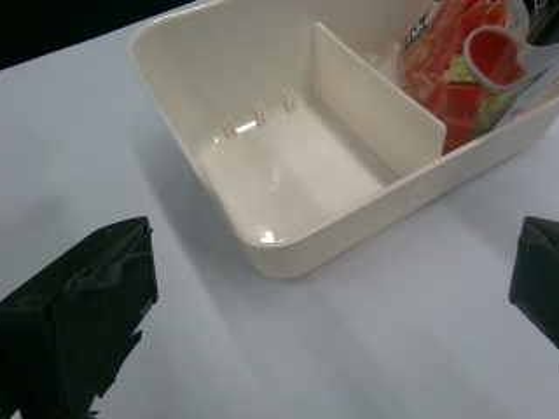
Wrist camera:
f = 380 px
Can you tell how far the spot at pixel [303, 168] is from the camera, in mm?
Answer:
Around 253 millimeters.
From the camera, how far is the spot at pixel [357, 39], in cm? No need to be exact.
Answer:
Around 28 centimeters.
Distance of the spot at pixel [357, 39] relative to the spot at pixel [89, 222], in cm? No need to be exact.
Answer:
Around 23 centimeters.
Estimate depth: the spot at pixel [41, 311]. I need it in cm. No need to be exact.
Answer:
Around 6 centimeters.
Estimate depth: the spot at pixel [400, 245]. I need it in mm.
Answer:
Around 214 millimeters.
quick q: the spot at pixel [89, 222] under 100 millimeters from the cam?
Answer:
No.
